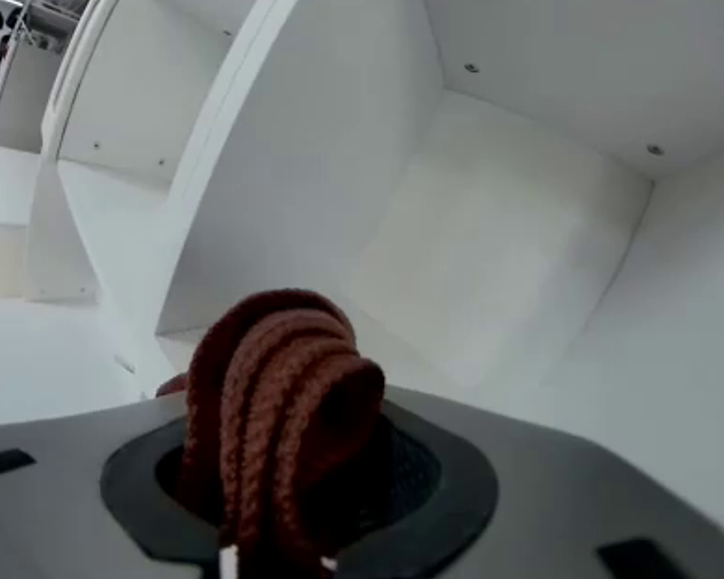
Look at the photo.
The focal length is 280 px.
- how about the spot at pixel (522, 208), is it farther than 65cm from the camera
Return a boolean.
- False
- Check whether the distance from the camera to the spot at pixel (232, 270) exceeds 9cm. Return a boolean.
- True
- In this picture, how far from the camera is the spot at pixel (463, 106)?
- About 28.1cm
